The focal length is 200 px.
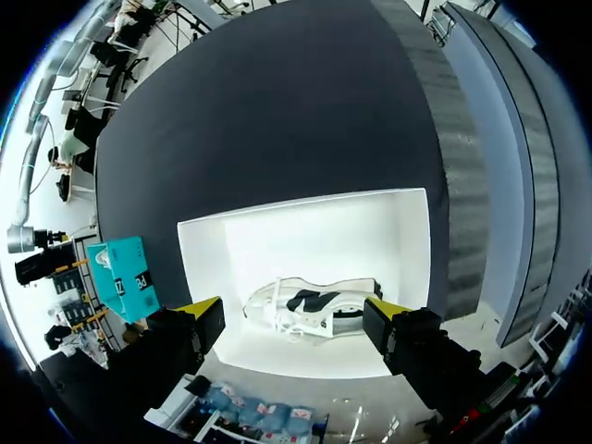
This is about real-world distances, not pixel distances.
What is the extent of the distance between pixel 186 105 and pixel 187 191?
259 mm

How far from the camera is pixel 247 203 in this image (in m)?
0.41

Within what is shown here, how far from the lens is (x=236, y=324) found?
412mm

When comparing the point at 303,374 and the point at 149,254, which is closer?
the point at 303,374

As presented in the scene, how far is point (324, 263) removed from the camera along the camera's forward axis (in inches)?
14.90

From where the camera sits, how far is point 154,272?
1.802ft

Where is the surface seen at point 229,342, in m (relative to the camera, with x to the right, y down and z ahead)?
(-0.146, 0.262, 0.369)

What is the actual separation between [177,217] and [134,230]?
0.29 metres

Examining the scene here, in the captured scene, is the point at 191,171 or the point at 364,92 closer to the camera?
the point at 364,92

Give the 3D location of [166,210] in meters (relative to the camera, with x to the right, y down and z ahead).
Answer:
(-0.371, -0.048, 0.483)

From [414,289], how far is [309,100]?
0.39 m

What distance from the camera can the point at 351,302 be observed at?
0.30 metres

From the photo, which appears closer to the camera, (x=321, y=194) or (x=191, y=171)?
(x=321, y=194)

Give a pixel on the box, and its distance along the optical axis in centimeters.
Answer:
(213, 250), 38.1 centimeters

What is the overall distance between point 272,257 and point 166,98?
0.63 m

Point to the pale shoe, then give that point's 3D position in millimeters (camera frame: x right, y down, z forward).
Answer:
(318,311), at (41, 143, 307)

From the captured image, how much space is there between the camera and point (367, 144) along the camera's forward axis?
12.79 inches

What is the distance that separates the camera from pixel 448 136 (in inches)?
10.70

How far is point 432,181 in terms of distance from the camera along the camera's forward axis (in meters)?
0.30
